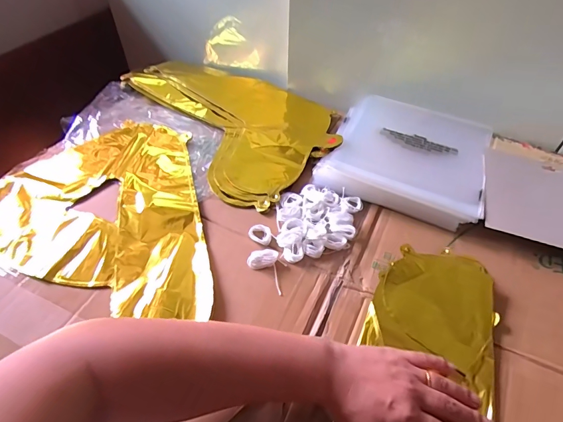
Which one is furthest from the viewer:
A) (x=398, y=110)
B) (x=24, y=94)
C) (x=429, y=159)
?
(x=24, y=94)

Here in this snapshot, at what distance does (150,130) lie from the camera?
0.638m

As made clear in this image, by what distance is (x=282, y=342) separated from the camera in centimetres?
32.1

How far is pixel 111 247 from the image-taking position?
1.543 ft

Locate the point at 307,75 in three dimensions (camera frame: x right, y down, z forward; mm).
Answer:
(48, -247, 686)

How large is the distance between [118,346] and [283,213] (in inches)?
10.75

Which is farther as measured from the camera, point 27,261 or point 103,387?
point 27,261

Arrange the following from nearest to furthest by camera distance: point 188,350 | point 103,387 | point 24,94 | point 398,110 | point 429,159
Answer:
point 103,387
point 188,350
point 429,159
point 398,110
point 24,94

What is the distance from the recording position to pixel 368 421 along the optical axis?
316mm

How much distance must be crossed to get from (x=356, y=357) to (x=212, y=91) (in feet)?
1.790

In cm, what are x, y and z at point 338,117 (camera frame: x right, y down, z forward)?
(10.2, -16.5, 66.3)

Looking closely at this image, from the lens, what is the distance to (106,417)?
0.261 meters

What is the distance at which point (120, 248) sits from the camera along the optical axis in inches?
18.74

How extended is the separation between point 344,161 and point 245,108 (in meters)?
0.248

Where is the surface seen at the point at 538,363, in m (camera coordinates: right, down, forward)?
(0.268, 0.159, 0.388)

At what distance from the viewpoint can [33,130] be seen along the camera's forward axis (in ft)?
3.852

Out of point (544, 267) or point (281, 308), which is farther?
point (544, 267)

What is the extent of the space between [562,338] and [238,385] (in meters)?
0.357

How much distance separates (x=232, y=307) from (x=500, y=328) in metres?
0.294

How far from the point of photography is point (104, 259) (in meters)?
0.462

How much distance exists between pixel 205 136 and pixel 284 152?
5.47 inches

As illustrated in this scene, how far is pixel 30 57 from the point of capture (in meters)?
1.036

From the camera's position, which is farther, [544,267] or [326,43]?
[326,43]
